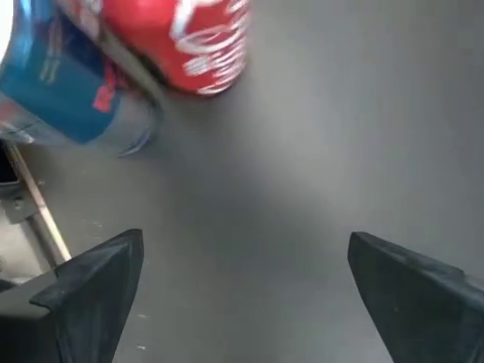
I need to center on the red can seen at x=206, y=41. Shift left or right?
left
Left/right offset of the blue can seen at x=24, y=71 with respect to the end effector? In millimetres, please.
63 to the left
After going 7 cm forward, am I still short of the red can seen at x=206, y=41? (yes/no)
no
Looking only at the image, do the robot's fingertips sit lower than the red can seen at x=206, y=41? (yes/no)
yes
